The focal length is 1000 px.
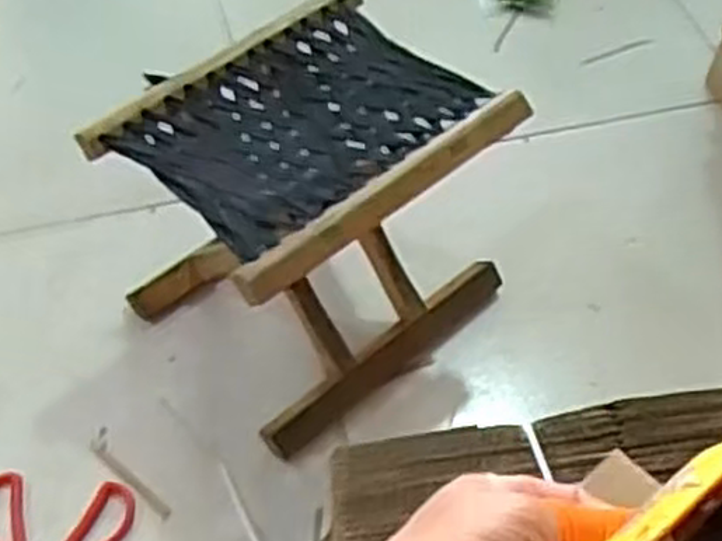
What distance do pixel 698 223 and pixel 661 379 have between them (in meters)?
0.260

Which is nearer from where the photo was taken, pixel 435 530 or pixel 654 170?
pixel 435 530

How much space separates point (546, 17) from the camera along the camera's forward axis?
1427 millimetres

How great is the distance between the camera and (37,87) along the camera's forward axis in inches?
52.67

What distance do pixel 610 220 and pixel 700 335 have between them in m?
0.197

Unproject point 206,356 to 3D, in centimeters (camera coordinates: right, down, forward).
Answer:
(-15.7, 8.8, 101.4)

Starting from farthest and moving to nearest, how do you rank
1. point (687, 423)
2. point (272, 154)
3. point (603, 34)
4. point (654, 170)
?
1. point (603, 34)
2. point (654, 170)
3. point (272, 154)
4. point (687, 423)

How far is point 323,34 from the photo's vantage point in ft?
3.141

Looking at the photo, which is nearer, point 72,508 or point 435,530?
point 435,530

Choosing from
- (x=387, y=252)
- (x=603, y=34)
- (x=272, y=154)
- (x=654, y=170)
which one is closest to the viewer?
(x=272, y=154)

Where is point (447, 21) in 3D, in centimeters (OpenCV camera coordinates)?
(12.3, -35.1, 143.6)

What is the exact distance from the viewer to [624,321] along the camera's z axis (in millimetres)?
1106

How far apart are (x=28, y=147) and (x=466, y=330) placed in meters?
0.617

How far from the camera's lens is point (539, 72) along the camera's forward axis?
55.14 inches

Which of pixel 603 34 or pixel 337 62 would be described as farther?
pixel 603 34

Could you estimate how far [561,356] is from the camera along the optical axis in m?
1.062

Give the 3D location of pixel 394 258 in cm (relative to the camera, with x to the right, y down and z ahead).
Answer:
(3.4, -1.2, 102.3)

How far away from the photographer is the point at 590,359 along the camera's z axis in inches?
41.90

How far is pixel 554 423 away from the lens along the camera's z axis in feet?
2.306

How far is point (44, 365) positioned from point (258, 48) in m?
0.391

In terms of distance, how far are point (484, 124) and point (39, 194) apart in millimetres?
620

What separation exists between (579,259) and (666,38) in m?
0.410

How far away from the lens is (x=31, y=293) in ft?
3.566
